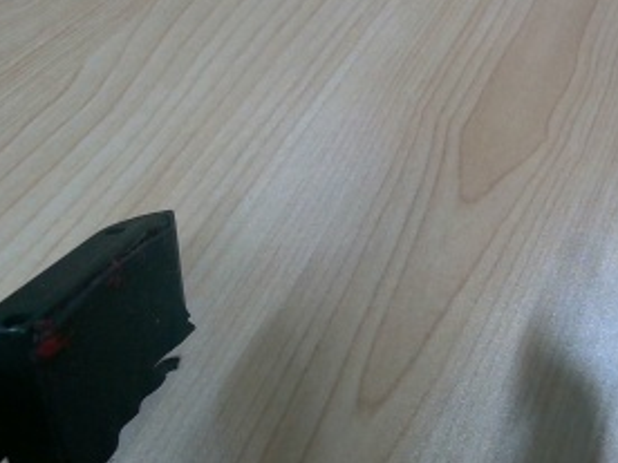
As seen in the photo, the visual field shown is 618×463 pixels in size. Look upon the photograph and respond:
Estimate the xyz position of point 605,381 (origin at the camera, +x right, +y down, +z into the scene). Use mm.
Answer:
(66, 34, 102)

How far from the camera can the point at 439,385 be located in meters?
0.106

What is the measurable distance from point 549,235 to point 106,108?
0.442ft

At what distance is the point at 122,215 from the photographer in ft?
0.450

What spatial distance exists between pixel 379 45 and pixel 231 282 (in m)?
0.091

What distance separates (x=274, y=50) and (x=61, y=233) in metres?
0.084

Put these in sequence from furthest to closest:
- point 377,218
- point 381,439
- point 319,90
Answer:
point 319,90
point 377,218
point 381,439

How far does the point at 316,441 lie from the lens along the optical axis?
104 millimetres

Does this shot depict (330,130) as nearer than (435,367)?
No

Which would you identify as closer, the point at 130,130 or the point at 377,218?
the point at 377,218

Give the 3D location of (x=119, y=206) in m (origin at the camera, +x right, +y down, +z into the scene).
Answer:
(-0.051, -0.007, 0.138)

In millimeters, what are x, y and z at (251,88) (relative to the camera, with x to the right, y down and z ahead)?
(-17, -45, 154)

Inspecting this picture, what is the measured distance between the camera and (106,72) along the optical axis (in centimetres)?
16.3

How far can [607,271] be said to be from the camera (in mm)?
113

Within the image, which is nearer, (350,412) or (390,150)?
(350,412)

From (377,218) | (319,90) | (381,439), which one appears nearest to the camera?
(381,439)

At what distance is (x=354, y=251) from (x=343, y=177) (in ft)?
0.075

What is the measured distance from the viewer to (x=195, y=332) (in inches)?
4.69

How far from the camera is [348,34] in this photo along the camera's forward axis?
161 mm

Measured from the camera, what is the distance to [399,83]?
0.148 meters

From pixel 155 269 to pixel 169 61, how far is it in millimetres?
108

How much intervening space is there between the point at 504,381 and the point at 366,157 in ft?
0.226

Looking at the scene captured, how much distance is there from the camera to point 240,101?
0.497 feet
